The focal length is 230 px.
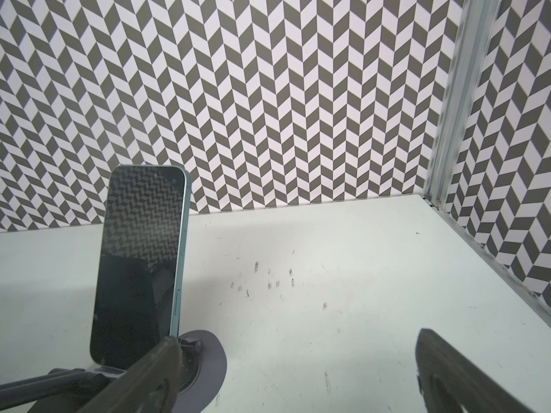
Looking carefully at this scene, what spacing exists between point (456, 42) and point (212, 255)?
19.65 inches

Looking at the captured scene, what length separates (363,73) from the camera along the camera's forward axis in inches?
15.13

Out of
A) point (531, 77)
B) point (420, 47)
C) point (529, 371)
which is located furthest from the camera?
point (420, 47)

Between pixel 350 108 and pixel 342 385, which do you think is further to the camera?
pixel 350 108

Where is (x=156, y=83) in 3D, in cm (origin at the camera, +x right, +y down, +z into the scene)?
(-19.7, -19.1, 40.6)

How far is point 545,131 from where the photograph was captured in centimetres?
25.9

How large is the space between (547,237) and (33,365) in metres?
0.60

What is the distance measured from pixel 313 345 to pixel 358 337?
46 mm

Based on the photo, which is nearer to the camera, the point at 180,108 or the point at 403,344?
the point at 403,344

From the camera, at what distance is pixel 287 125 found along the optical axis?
0.42 meters

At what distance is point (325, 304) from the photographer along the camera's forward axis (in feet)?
0.86

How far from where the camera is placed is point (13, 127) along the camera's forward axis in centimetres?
44.2

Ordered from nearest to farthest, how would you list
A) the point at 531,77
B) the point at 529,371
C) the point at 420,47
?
the point at 529,371 → the point at 531,77 → the point at 420,47

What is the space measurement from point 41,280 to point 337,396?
1.502 ft

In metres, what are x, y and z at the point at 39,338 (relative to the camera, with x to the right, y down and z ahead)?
(-0.279, 0.146, 0.283)

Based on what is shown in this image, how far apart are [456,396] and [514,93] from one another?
40.3cm

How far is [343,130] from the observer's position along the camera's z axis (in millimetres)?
424

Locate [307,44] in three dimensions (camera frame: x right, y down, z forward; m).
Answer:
(0.052, -0.238, 0.371)

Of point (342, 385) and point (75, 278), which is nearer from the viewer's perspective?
point (342, 385)

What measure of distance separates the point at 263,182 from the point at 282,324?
0.28m

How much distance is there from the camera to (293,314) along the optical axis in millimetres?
258

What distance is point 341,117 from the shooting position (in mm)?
414

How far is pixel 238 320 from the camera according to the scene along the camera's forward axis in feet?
0.85
